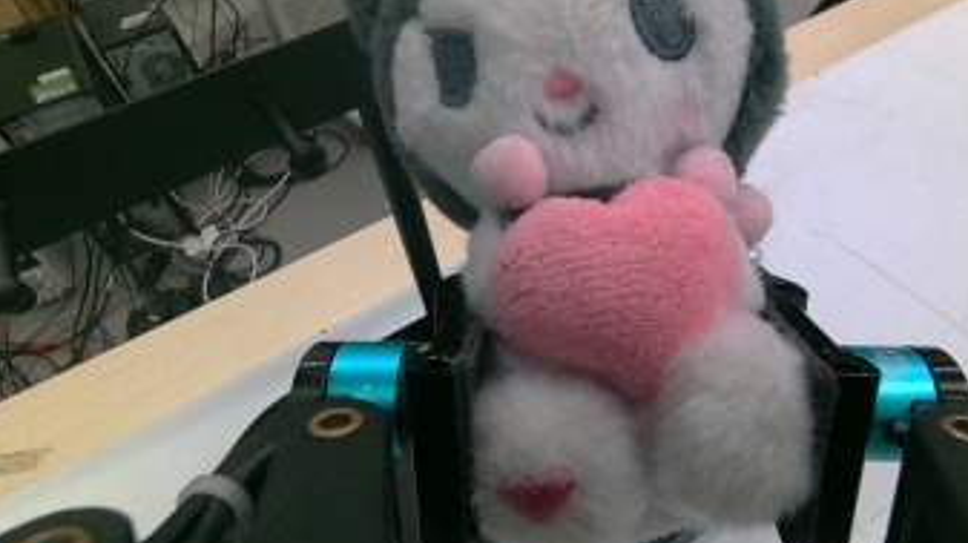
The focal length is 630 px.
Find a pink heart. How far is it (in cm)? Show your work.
Pixel: (616, 274)
Edge pixels: (513, 227), (717, 315)
Size in the image = sqrt((717 - 513)^2 + (315 - 227)^2) = 222 px
Physical size: about 2.7 cm
Distance = focal length * physical size / size in the image = 630 * 2.7 / 222 = 7.7 cm
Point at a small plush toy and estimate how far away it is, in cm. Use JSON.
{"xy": [581, 61], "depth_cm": 8.1}
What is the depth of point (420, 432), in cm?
7.8
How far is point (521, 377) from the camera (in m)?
0.079
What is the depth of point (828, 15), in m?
0.576
